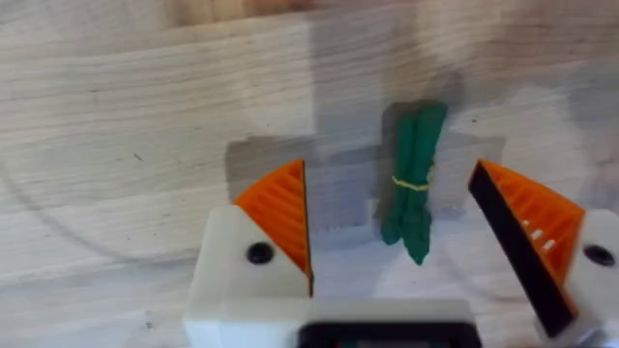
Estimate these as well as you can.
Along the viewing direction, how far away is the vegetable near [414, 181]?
roughly 21.9 cm
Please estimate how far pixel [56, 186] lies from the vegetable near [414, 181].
roughly 21.8 cm
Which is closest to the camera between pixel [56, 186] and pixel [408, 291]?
pixel [56, 186]
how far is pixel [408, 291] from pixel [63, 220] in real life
roughly 24.1 cm
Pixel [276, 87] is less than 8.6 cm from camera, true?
no
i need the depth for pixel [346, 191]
roughly 23.3 cm
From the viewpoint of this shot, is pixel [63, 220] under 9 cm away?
no
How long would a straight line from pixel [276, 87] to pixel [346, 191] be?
roughly 8.1 cm
